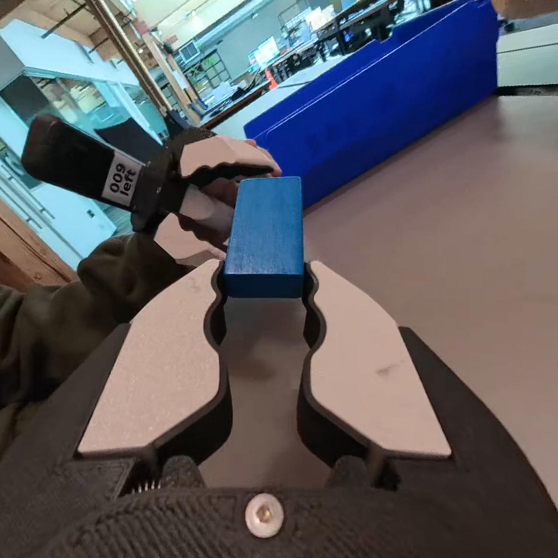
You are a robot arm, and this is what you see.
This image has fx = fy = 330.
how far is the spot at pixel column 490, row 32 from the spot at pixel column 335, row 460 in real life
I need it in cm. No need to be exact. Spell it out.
forty-seven centimetres
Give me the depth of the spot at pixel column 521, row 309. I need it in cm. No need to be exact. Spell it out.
eighteen centimetres
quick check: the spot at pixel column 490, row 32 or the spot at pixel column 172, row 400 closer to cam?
the spot at pixel column 172, row 400
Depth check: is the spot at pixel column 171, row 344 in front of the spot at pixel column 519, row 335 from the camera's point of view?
yes
